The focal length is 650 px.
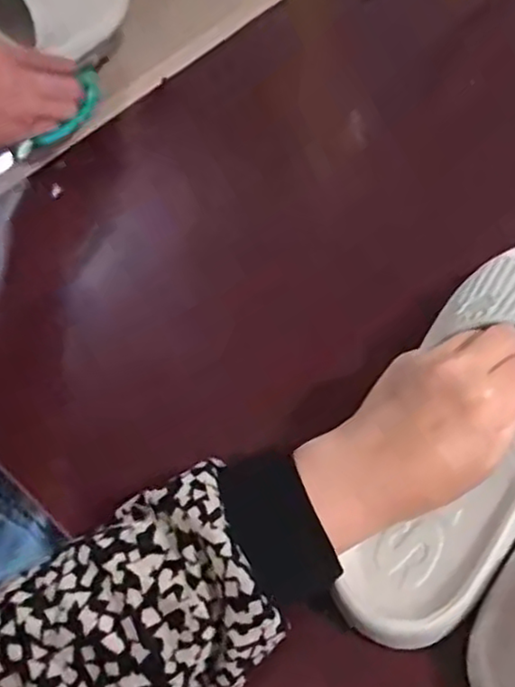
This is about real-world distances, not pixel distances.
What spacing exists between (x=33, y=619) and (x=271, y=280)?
0.443 metres

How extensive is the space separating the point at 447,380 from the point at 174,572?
6.15 inches

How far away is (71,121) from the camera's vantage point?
1.828 ft

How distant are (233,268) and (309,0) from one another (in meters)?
0.274

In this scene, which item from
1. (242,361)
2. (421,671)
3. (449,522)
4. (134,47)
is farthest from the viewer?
(242,361)

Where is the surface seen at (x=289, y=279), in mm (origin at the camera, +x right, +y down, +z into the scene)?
(37, -68, 697)

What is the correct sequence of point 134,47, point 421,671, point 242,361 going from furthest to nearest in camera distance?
point 242,361 → point 134,47 → point 421,671

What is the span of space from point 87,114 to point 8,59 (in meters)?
0.075

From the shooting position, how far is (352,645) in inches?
20.90

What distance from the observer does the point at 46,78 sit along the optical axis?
1.717 ft

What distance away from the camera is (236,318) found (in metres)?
0.707

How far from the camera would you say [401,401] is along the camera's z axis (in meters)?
0.309

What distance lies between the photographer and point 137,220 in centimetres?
58.9

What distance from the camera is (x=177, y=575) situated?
309 mm

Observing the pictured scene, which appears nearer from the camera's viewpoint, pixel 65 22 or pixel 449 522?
pixel 449 522

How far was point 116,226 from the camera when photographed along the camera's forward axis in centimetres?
58.7

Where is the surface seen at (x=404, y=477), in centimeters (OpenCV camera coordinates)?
(7.3, 6.6, 30.8)

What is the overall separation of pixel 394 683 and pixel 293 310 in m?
0.381

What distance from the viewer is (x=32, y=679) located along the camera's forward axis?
0.301 m

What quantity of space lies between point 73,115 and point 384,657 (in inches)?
20.12

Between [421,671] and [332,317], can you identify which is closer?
[421,671]

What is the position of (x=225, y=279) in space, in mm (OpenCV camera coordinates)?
(-28, -64, 672)

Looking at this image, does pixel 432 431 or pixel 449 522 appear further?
pixel 449 522
